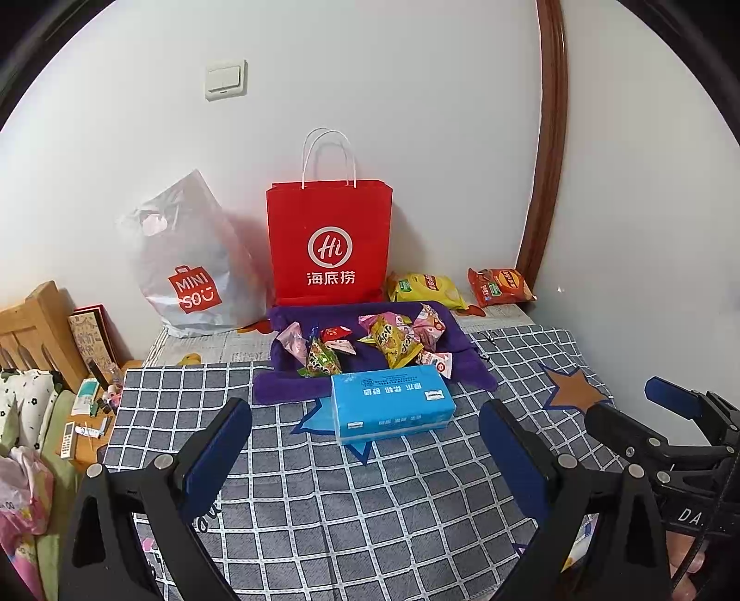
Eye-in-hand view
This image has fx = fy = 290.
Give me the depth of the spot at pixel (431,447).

0.357 m

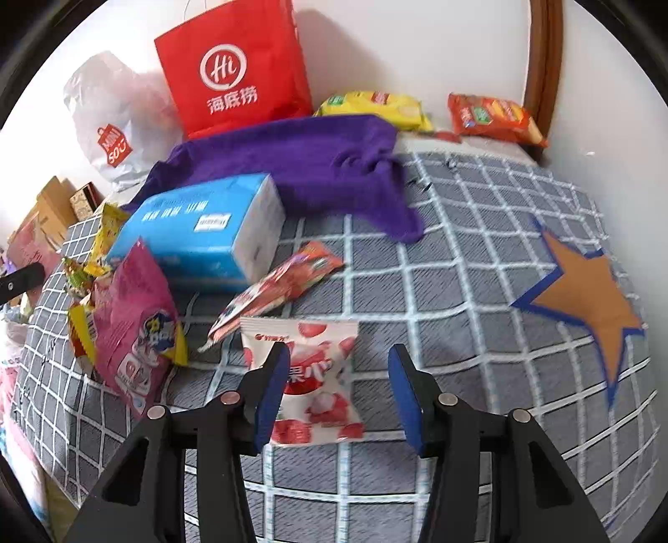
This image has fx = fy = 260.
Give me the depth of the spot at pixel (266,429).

0.072 m

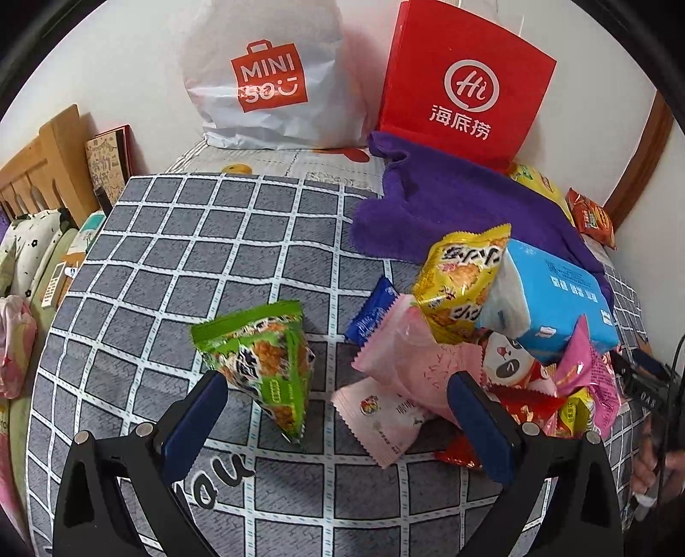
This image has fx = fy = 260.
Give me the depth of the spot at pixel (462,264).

0.150 m

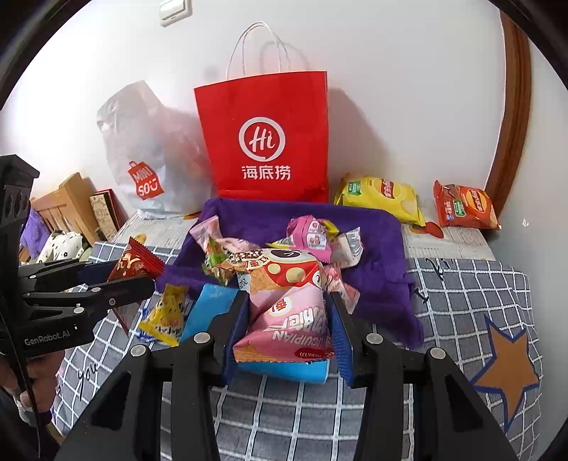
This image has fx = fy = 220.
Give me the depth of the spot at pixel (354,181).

0.430 m

